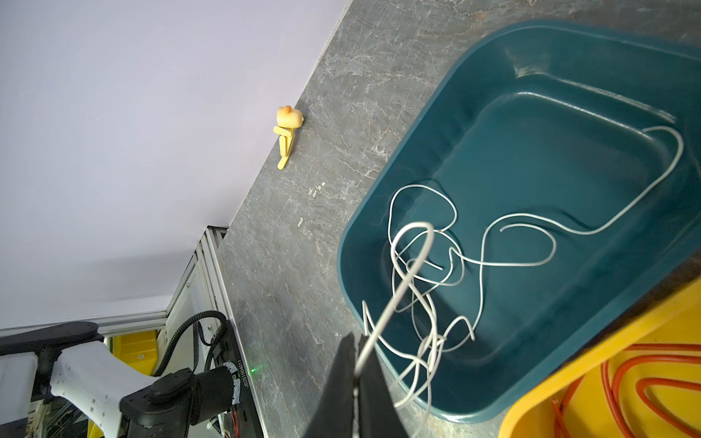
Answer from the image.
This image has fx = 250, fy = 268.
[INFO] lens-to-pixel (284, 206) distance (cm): 41.6
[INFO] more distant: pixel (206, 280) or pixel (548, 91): pixel (206, 280)
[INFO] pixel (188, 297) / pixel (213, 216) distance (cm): 20.5
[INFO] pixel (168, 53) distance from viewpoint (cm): 35.2
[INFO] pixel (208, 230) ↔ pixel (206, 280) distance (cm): 10.7
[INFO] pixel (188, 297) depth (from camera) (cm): 59.9
